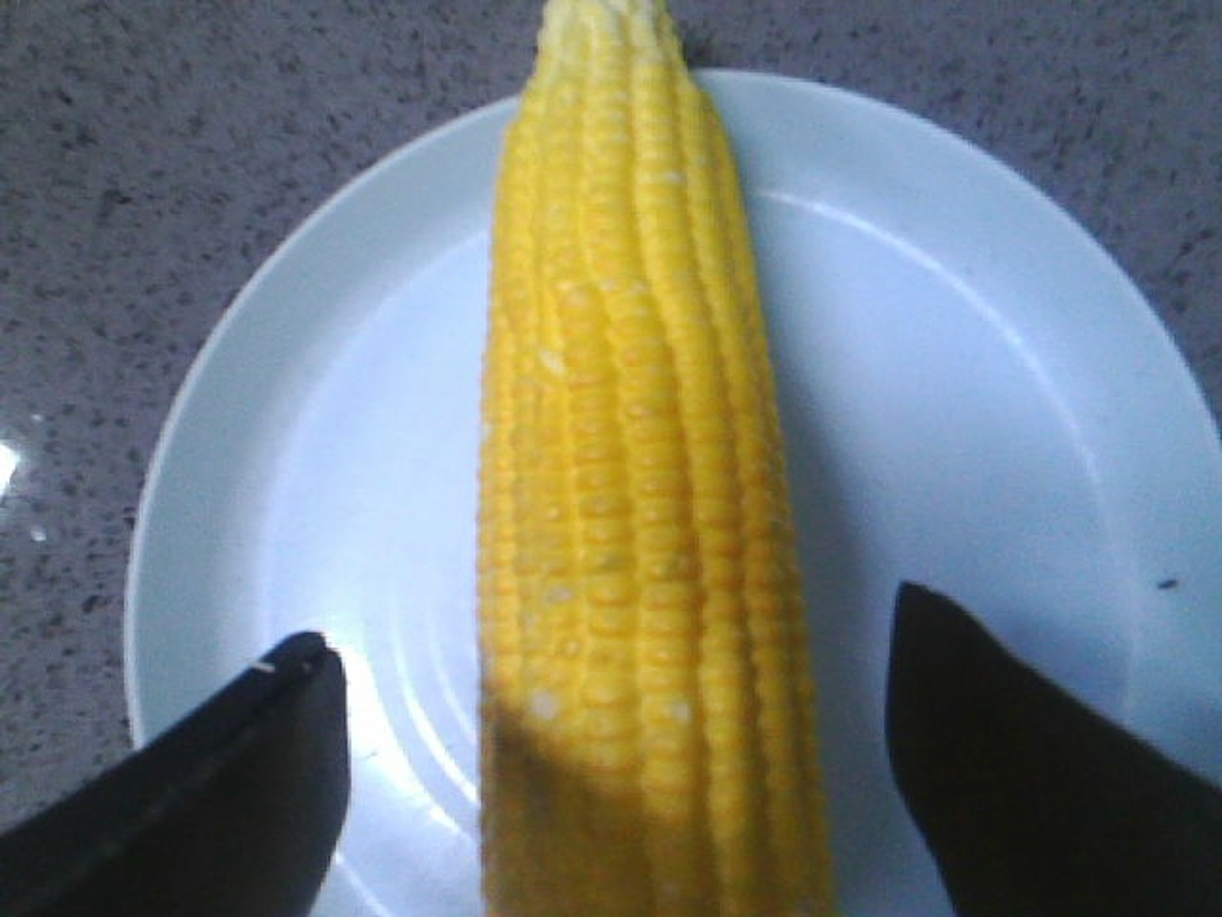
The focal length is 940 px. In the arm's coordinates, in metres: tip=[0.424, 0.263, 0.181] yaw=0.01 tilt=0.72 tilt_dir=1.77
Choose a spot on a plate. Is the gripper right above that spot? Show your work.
Plate: pixel (1003, 434)
Where the gripper would land: (638, 699)
Error right in the picture ≈ 0.060 m
Error up in the picture ≈ 0.047 m
Picture right, in the arm's axes = (cos(yaw), sin(yaw)) = (cos(0.01), sin(0.01)) = (1.000, 0.010)
Picture up, in the arm's axes = (-sin(yaw), cos(yaw)) = (-0.010, 1.000)
Move = error right * picture right + error up * picture up = 0.060 * (1.000, 0.010) + 0.047 * (-0.010, 1.000) = (0.060, 0.048) m
New position = tip + move = (0.424, 0.263) + (0.060, 0.048) = (0.484, 0.311) m
Distance to move = sqrt(0.060^2 + 0.048^2) = 0.077 m
Lined up (within 0.02 m)? 0.077 >= 0.02, so no
